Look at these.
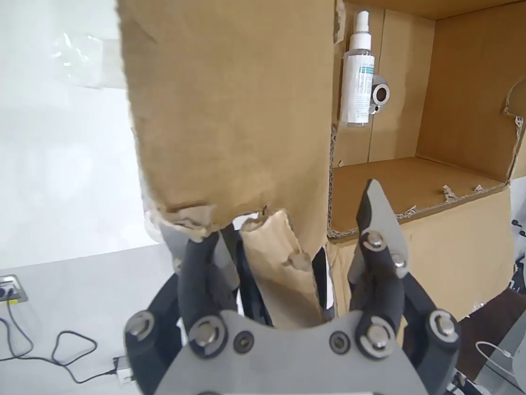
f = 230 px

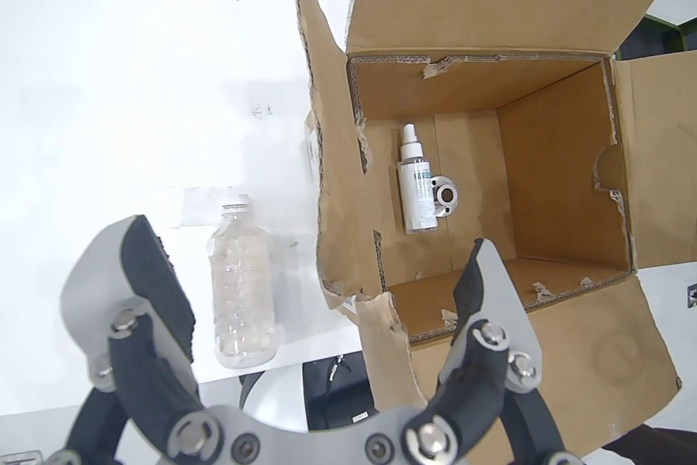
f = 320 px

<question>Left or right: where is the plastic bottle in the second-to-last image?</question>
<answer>right</answer>
